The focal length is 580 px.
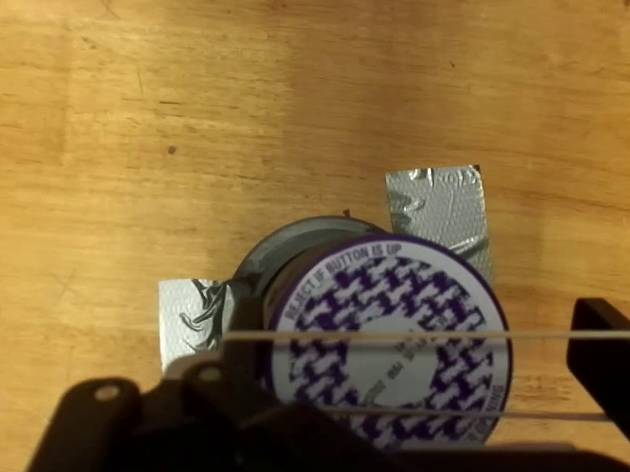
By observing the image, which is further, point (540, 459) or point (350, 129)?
point (350, 129)

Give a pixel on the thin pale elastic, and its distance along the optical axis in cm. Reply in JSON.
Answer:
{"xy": [543, 335], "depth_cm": 28.3}

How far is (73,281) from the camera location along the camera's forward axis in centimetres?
28.1

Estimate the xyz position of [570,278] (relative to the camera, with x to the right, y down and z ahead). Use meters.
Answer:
(0.127, 0.021, 0.287)

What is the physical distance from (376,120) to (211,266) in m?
0.110

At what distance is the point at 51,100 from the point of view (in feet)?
0.933

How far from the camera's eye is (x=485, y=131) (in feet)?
0.958

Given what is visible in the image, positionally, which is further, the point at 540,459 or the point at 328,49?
the point at 328,49

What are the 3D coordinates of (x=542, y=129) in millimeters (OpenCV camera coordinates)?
(115, -54, 293)

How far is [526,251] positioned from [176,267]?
173 mm

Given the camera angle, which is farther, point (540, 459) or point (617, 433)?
point (617, 433)

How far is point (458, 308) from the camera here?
0.515ft

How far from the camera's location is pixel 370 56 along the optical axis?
29.3 centimetres

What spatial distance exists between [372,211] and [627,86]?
146 millimetres

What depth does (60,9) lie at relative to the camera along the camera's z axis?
287 millimetres

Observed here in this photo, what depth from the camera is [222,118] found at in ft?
0.946

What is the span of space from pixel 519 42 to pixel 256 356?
23.4 centimetres

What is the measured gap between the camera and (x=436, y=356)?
15.3cm
